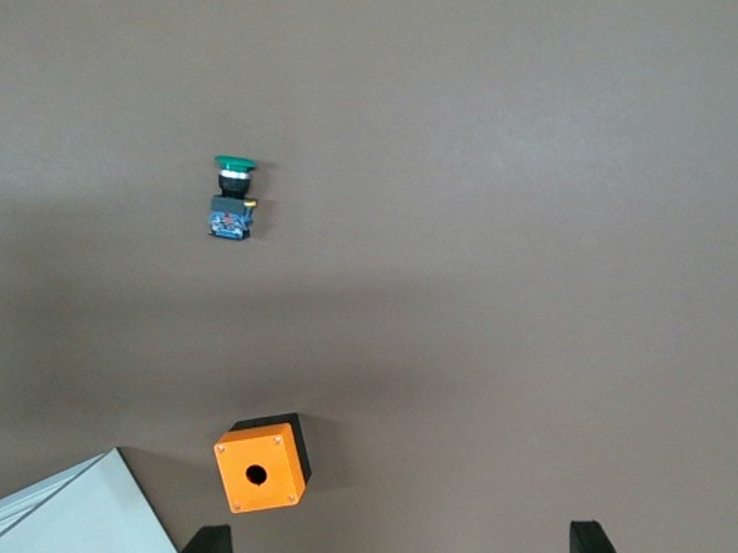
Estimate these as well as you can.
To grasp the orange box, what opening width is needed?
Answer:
about 9.0 cm
